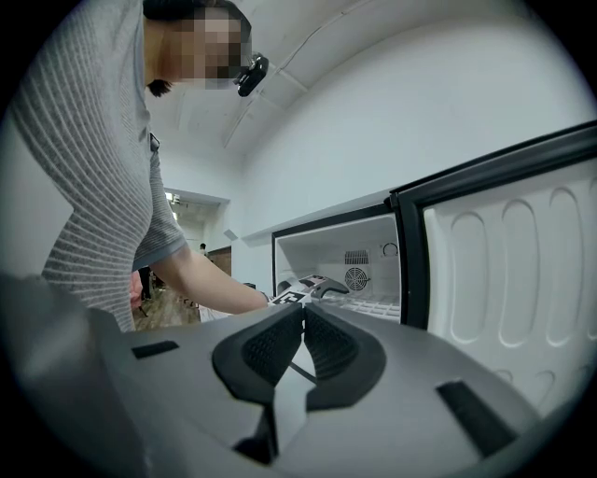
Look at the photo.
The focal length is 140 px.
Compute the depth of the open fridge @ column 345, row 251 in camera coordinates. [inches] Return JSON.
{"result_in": 19.9}
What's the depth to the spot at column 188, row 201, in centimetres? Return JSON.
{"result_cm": 338.6}
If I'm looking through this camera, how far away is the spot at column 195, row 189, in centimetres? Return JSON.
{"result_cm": 183.4}
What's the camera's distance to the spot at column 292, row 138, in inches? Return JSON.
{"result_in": 54.5}
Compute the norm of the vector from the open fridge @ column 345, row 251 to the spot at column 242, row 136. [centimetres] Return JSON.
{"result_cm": 260.5}
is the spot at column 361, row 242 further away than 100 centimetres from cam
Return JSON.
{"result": false}
